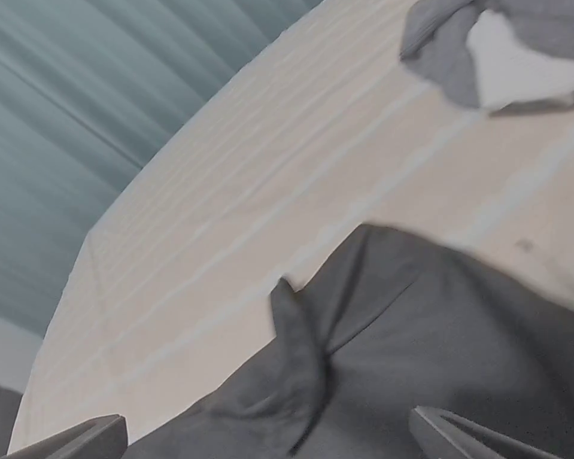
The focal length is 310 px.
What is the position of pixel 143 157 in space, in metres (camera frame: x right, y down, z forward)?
(-0.639, -0.336, 1.300)

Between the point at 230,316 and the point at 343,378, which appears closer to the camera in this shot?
the point at 343,378

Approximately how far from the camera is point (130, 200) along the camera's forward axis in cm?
90.4

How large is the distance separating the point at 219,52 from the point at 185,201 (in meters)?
0.92

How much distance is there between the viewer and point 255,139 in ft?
1.51

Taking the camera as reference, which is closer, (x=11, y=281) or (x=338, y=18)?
(x=338, y=18)

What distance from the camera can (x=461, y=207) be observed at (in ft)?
0.58

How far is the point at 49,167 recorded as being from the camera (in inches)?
47.35

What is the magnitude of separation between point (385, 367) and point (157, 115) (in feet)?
4.43

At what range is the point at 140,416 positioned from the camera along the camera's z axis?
24.4 centimetres

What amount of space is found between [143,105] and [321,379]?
1.34m

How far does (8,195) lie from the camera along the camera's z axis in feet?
3.97

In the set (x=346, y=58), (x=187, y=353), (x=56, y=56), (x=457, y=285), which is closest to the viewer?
(x=457, y=285)

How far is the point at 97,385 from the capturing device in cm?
33.7

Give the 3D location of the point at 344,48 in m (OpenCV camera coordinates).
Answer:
(0.095, -0.291, 0.466)

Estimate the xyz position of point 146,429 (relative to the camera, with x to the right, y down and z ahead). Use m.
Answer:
(-0.126, 0.180, 0.228)

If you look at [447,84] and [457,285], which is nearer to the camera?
[457,285]

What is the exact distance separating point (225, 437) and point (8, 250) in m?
1.97

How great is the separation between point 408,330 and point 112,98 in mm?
1390

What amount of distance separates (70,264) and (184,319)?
5.549 ft

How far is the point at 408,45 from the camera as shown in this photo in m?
0.28

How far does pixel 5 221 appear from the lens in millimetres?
1275

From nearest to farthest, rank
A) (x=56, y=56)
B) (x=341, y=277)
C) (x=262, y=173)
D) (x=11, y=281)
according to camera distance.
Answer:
(x=341, y=277) → (x=262, y=173) → (x=56, y=56) → (x=11, y=281)
